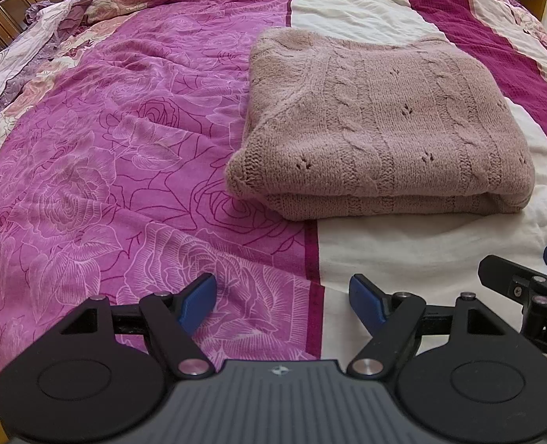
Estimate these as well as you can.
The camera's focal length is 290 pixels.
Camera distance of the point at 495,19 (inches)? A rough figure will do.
Close to 17in.

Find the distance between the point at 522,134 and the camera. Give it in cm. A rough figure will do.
I'd estimate 15cm.

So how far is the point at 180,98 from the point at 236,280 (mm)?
Looks like 197mm.

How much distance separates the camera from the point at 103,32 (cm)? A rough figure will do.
Approximately 51cm.

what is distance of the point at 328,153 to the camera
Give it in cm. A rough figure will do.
Approximately 16cm.

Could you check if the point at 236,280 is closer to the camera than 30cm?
yes

